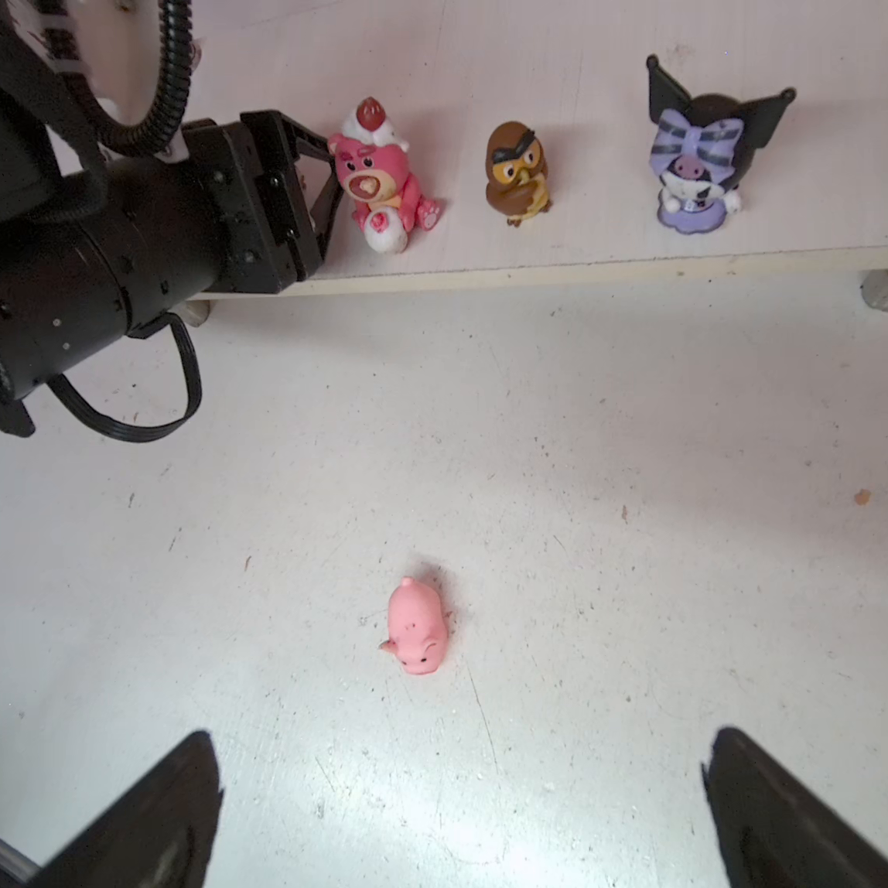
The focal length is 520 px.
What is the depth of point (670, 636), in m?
0.27
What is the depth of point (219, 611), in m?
0.36
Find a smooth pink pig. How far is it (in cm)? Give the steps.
Position in the image: (418, 628)
Opposite edges: (387, 621), (448, 633)
Apparent size = sqrt((448 - 387)^2 + (633 - 621)^2) = 62 px
True size ≈ 3.4 cm
Distance from the camera = focal length * true size / apparent size = 520 * 3.4 / 62 = 28.5 cm
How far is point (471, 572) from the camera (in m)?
0.31
